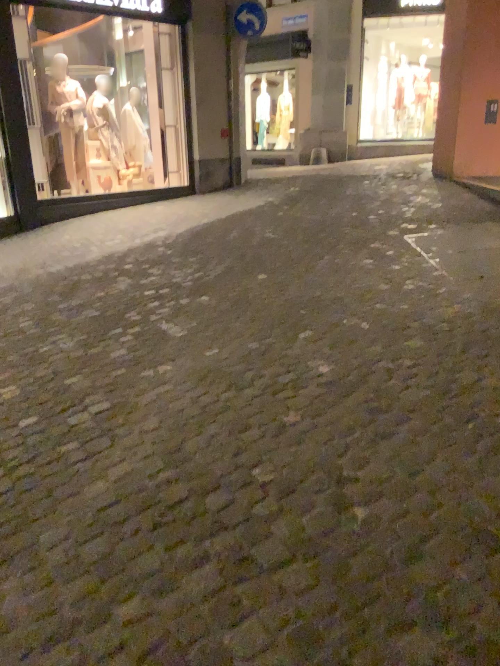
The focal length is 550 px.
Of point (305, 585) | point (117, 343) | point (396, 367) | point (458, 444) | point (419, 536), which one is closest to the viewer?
point (305, 585)

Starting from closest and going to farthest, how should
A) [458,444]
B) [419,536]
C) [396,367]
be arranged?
[419,536] → [458,444] → [396,367]

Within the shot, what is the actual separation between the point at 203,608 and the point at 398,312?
2.33m

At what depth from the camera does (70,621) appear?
1508 millimetres

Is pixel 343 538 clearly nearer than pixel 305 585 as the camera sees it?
No

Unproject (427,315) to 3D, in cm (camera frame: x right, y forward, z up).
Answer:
(107, 331, 7)

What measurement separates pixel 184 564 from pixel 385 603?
0.59 m

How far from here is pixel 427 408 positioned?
2311 mm

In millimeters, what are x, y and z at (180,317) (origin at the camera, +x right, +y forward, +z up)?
(-469, 3734, 56)

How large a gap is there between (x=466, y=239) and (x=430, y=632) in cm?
410

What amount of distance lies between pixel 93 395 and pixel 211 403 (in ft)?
2.15

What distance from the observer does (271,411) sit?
2.44 metres

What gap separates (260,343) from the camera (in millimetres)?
3150

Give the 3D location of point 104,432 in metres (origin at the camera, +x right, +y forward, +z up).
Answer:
(-0.64, 2.45, -0.47)

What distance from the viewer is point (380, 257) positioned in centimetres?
455

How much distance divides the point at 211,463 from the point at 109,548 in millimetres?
511

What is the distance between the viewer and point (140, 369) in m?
3.04

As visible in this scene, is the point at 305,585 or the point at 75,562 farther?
the point at 75,562

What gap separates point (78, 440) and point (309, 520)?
3.76 ft

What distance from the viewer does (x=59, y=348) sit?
137 inches

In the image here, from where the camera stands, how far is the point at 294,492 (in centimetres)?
191

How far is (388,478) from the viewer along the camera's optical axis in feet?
6.28
